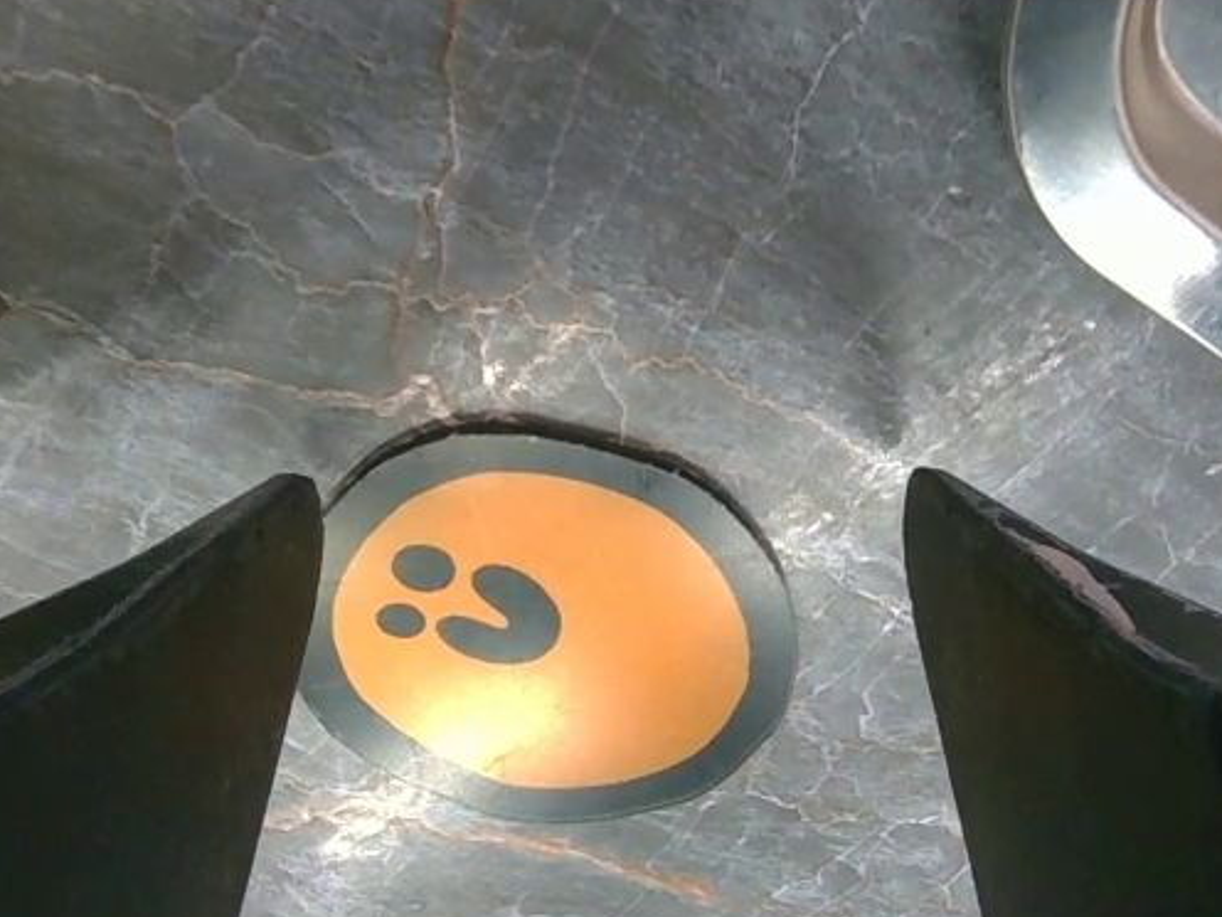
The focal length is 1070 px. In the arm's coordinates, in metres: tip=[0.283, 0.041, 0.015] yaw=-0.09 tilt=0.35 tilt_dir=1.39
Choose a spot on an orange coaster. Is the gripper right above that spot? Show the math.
Orange coaster: at (555, 642)
Where the gripper would land: (605, 465)
Gap right in the picture: about -0.008 m
Gap up in the picture: about -0.036 m
Picture right, in the arm's axes = (cos(yaw), sin(yaw)) = (cos(-0.09), sin(-0.09)) = (0.996, -0.090)
Picture up, in the arm's axes = (-sin(yaw), cos(yaw)) = (0.090, 0.996)
Move = gap right * picture right + gap up * picture up = -0.008 * (0.996, -0.090) + (-0.036) * (0.090, 0.996) = (-0.011, -0.035) m
Goal = tip + move = (0.283, 0.041) + (-0.011, -0.035) = (0.272, 0.006) m
Distance to move = sqrt((-0.011)^2 + (-0.035)^2) = 0.037 m
Lined up (within 0.02 m)? 0.037 >= 0.02, so no
